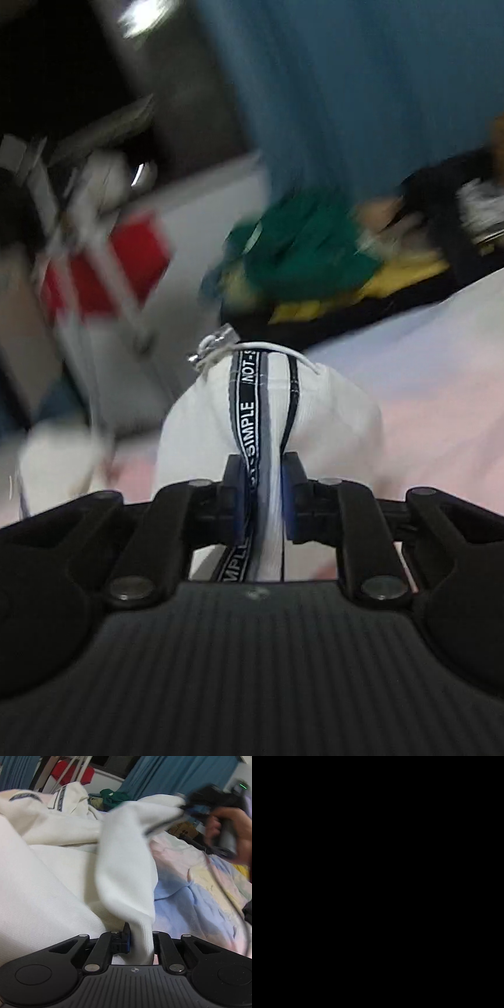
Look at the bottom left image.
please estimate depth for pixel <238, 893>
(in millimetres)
669
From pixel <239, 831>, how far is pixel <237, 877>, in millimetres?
963
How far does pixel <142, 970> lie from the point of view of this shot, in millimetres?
58
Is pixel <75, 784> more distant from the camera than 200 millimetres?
Yes.
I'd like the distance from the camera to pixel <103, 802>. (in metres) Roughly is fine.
1.21
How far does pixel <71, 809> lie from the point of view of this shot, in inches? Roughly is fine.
16
